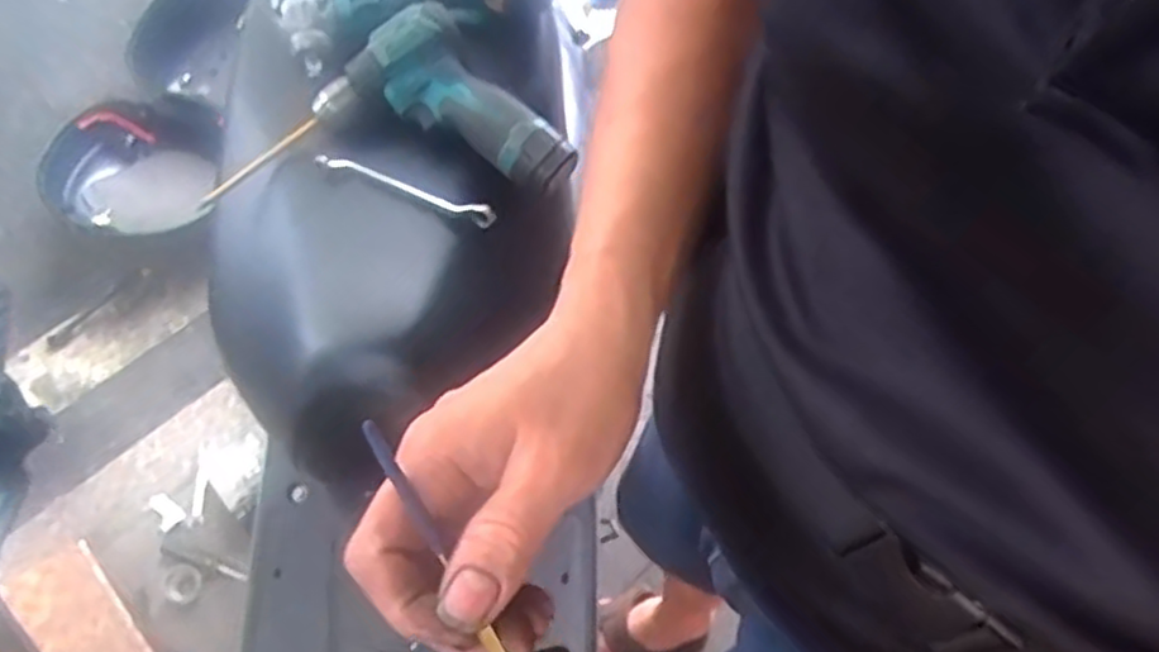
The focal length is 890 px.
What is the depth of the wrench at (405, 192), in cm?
75.7
